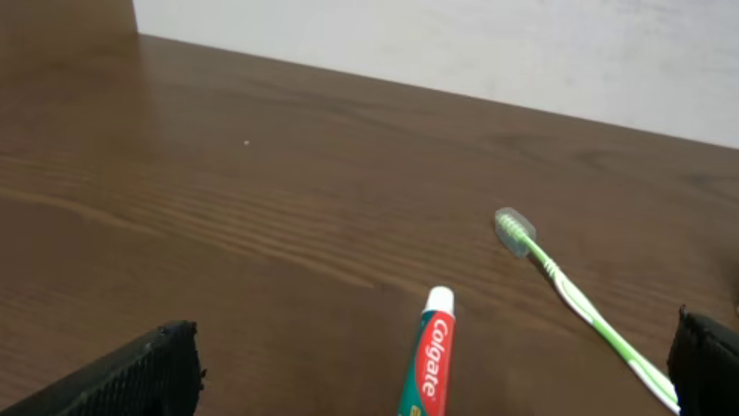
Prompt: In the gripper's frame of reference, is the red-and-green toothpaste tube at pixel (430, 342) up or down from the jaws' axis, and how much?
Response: down: 13 cm

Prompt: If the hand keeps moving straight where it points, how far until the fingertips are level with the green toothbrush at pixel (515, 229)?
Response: about 24 cm

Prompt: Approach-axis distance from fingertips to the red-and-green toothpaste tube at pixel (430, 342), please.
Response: about 13 cm

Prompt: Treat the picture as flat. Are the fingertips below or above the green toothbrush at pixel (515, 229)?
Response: below

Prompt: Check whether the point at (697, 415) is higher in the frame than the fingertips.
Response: no

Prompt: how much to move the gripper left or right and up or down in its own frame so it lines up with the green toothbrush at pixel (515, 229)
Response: right: 7 cm, down: 13 cm

